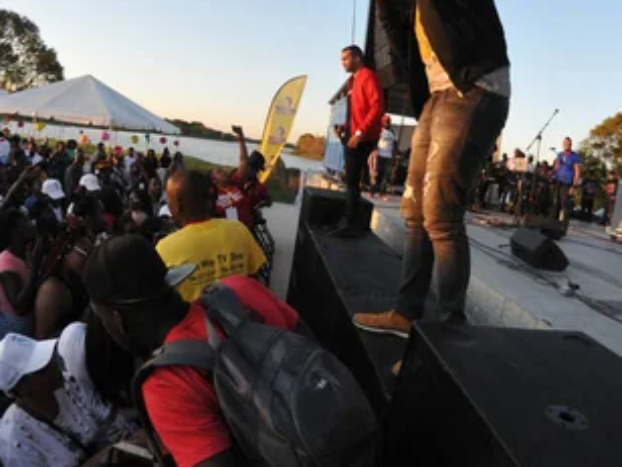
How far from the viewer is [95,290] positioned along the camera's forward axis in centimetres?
162

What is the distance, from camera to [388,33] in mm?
3933

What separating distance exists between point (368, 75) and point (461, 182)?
2648 mm

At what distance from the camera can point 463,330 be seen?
1949mm

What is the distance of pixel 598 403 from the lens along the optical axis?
167 centimetres

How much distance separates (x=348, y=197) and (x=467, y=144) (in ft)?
9.28

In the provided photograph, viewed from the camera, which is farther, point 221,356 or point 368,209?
point 368,209

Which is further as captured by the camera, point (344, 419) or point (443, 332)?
point (443, 332)

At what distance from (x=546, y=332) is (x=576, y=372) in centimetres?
27

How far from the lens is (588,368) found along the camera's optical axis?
190cm

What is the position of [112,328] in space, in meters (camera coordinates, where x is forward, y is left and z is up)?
(1.70, 0.65, -0.31)

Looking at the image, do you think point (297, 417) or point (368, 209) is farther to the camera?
point (368, 209)

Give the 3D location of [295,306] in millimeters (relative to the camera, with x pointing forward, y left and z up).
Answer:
(5969, 191, -784)

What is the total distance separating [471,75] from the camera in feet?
7.92

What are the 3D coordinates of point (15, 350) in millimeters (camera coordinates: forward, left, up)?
(2058, 1185, -467)

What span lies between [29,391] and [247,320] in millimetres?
1150

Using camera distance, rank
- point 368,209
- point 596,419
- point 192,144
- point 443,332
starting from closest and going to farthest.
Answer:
1. point 596,419
2. point 443,332
3. point 368,209
4. point 192,144

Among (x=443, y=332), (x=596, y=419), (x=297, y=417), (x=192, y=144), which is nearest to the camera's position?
(x=297, y=417)

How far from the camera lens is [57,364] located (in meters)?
2.16

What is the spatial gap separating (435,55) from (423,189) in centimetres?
62

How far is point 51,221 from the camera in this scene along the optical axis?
5191 millimetres

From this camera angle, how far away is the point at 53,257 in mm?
3375

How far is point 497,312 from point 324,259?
6.45 ft
